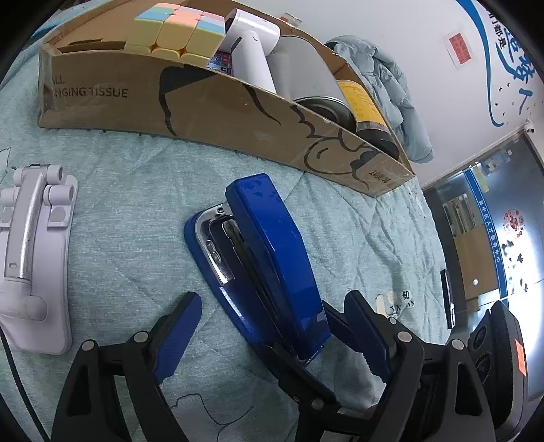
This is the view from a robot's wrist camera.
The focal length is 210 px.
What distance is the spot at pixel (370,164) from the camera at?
About 21.0 centimeters.
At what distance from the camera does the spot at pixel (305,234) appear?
About 18.6 centimeters.
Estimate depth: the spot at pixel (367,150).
About 18.4 centimeters.
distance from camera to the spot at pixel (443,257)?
About 49.5 centimeters.
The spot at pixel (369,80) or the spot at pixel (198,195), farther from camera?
The spot at pixel (369,80).
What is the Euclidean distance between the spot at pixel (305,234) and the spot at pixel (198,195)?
About 9.8 centimeters.
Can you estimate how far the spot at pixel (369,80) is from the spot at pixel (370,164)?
About 45.3 centimeters.
